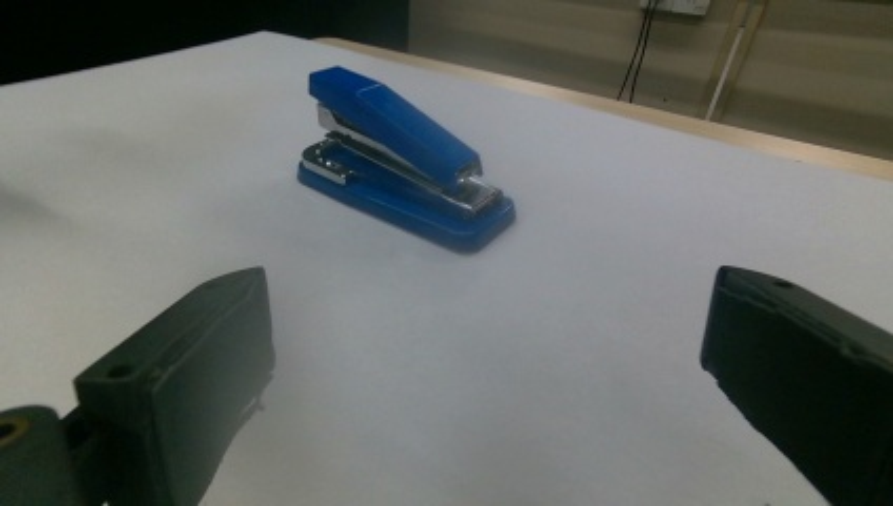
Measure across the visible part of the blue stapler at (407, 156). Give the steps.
Real size ≈ 5.9 cm
Edge pixels: (379, 218), (425, 117)
Apparent size = √((425 - 379)² + (218 - 117)²) = 111 px
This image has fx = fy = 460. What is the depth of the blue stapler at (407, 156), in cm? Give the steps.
Distance from the camera = focal length · real size / apparent size = 460 · 5.9 / 111 = 24.5 cm
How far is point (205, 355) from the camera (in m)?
0.063
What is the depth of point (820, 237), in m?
0.243
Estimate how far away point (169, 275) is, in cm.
21.0
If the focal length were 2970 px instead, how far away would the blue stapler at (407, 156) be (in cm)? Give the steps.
Distance from the camera = focal length · real size / apparent size = 2970 · 5.9 / 111 = 157.9 cm
